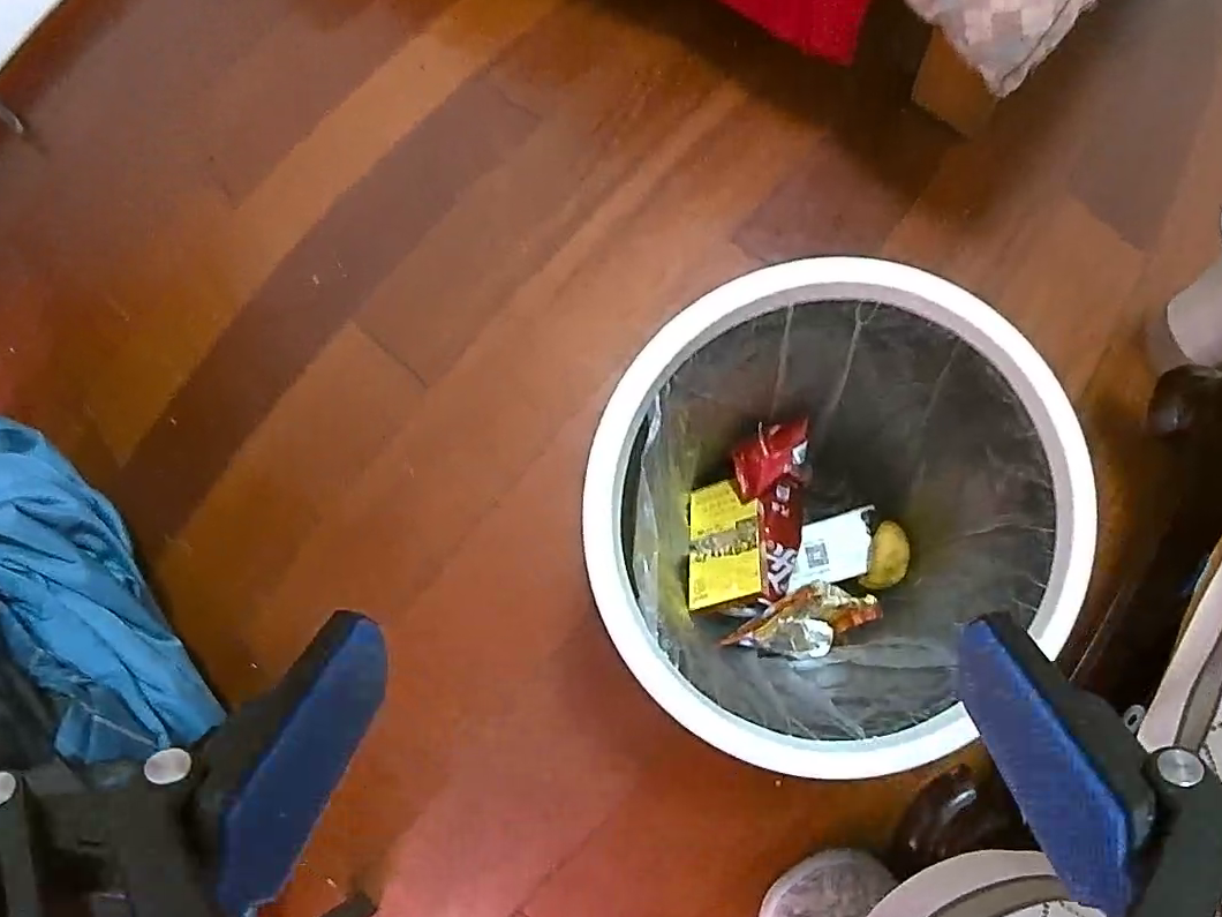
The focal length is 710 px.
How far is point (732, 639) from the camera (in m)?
0.471
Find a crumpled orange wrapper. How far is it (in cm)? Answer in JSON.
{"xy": [802, 624], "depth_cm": 48.3}
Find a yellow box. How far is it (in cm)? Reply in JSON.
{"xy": [722, 553], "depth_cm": 46.6}
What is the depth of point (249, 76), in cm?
72.6
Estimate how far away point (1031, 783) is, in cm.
8.0
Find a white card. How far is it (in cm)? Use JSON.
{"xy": [831, 547], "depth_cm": 49.1}
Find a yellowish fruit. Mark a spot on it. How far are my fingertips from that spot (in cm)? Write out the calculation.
Where the fingertips would meet: pixel (668, 596), depth ≈ 13.1 cm
Yellowish fruit: pixel (891, 555), depth ≈ 47.1 cm
Forward = object depth - fingertip depth = 47.1 - 13.1 = 34.0 cm
Right of the fingertips ≈ 15.5 cm
Down from the fingertips ≈ 6.5 cm
Total distance = √(forward² + right² + down²) = √(34.0² + 15.5² + 6.5²) = 37.9 cm
